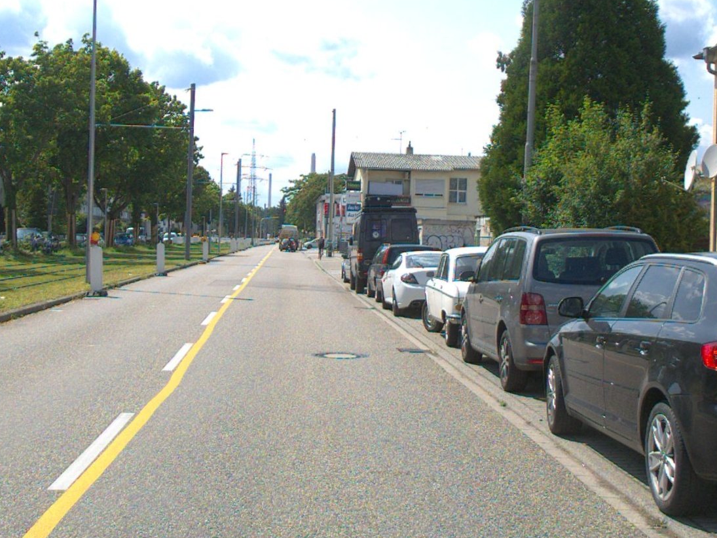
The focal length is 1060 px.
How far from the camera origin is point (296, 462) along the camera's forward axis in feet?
24.5

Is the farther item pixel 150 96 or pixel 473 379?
pixel 150 96

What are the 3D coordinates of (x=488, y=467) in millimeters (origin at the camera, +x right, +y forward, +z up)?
(899, 7372, -1307)

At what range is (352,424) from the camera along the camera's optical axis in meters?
9.06

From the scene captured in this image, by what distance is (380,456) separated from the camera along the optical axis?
7.72 meters

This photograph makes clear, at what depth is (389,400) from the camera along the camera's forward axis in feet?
34.1

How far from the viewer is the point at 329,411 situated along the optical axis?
9722 mm

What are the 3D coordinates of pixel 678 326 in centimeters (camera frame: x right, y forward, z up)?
(185, 621, -32)

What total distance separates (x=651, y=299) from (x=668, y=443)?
45.9 inches

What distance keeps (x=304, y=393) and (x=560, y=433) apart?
10.3 feet

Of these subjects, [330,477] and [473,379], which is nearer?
[330,477]

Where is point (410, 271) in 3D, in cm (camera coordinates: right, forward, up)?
(107, 2180, -5)

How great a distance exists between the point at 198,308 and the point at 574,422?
48.6 feet

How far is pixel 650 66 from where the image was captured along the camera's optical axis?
41.0m

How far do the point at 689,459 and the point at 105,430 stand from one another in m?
4.72

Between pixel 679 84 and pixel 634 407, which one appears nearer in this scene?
pixel 634 407

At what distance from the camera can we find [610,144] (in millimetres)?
31178

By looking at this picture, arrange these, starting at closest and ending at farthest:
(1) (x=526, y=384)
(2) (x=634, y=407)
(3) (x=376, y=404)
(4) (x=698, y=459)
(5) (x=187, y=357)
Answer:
(4) (x=698, y=459), (2) (x=634, y=407), (3) (x=376, y=404), (1) (x=526, y=384), (5) (x=187, y=357)

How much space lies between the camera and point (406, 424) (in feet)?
29.6

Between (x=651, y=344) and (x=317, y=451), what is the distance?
104 inches

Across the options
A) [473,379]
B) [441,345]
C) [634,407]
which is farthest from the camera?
[441,345]

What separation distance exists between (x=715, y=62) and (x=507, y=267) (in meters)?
19.3

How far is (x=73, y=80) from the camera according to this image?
189 ft
